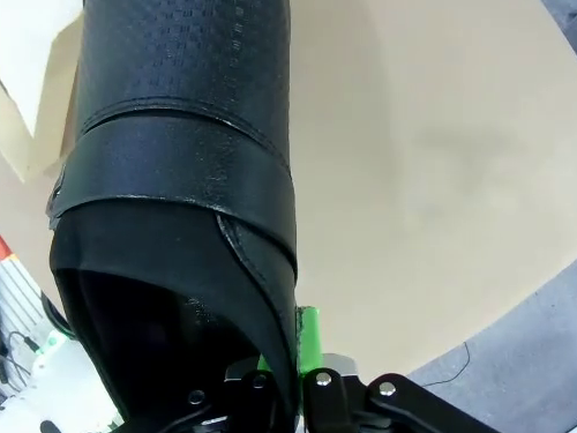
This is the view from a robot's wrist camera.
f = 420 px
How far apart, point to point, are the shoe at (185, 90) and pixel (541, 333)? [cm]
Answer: About 157.8 centimetres.
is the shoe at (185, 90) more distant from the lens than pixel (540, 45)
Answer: No.
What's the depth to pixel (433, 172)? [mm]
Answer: About 332 millimetres.
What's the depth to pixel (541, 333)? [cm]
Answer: About 127.7 centimetres.
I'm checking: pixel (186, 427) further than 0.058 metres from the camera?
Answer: Yes.
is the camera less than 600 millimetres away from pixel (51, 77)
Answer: Yes.
